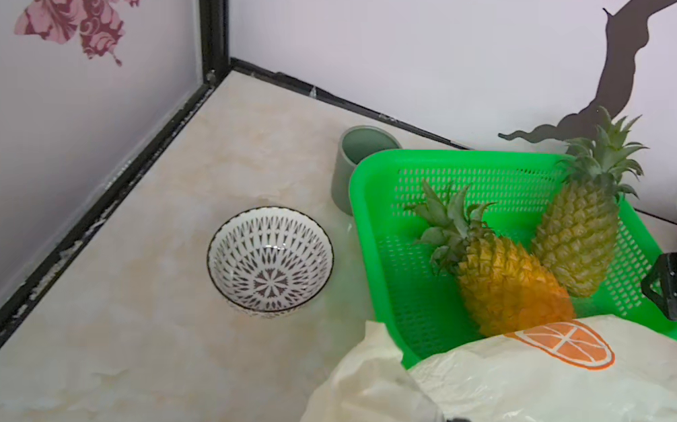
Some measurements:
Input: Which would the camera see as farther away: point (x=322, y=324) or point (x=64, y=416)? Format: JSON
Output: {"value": "point (x=322, y=324)"}
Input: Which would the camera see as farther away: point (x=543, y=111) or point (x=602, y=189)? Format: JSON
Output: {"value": "point (x=543, y=111)"}
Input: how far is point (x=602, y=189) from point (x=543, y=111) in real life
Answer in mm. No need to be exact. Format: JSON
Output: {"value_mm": 209}
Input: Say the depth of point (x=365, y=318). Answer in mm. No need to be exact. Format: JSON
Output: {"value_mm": 494}
